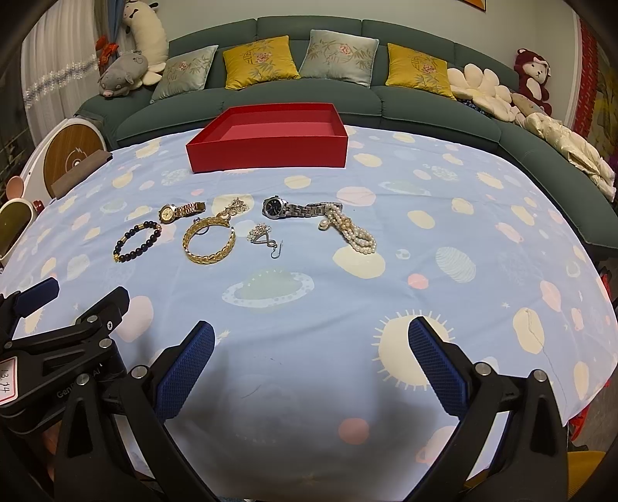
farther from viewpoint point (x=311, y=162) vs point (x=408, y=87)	point (x=408, y=87)
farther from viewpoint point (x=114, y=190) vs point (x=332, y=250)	point (x=114, y=190)
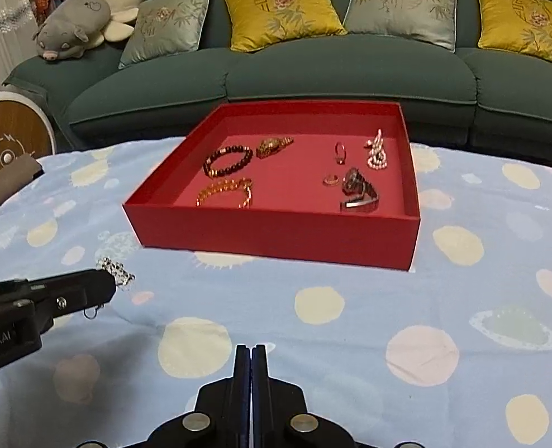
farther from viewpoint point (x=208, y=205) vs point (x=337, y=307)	point (x=208, y=205)
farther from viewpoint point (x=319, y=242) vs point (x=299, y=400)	point (x=319, y=242)
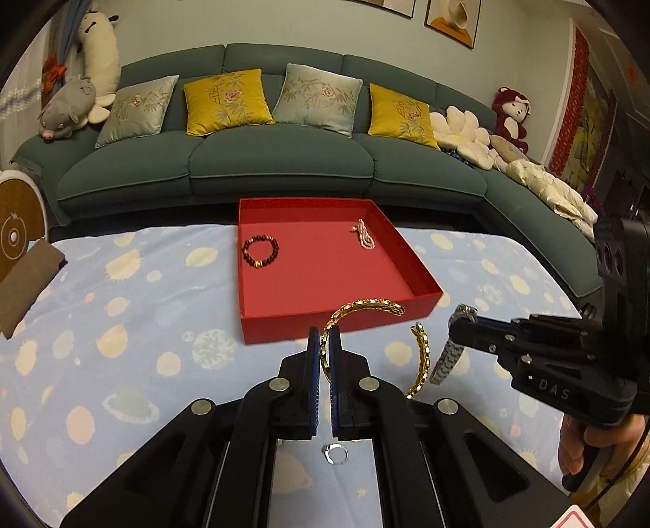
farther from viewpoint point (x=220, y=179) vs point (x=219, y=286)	point (x=220, y=179)
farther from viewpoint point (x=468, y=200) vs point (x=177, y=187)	point (x=468, y=200)
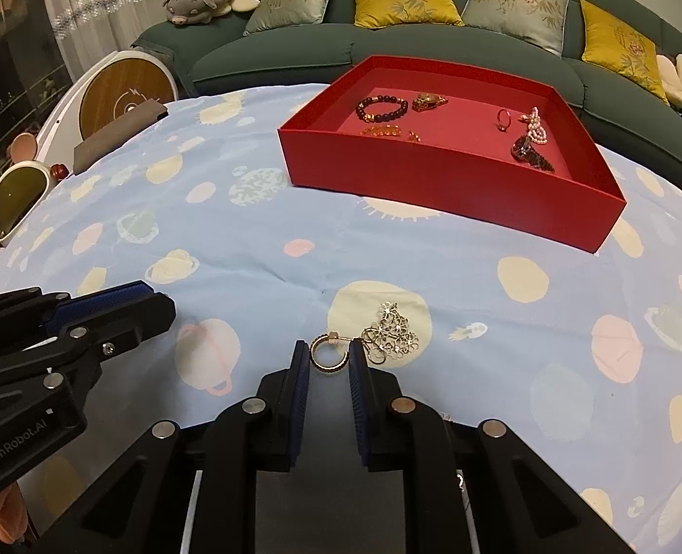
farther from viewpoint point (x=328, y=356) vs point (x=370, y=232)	point (x=370, y=232)
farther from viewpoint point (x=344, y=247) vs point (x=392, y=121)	point (x=392, y=121)
